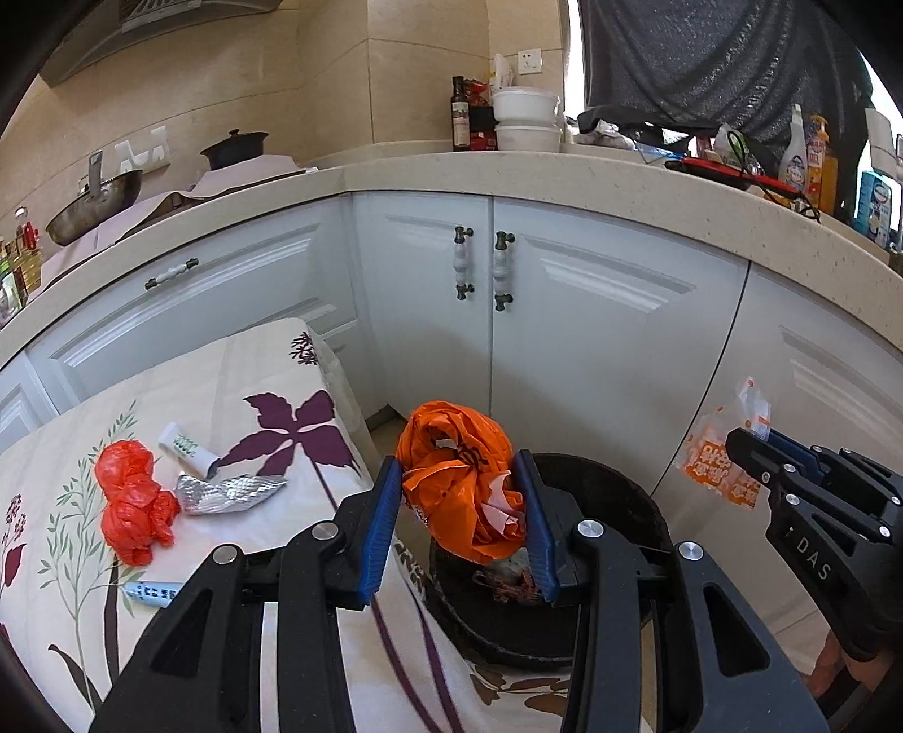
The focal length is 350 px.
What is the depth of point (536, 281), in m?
0.45
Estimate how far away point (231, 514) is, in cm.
17.9
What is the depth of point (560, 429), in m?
0.55
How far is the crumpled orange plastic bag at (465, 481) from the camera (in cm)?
11.1
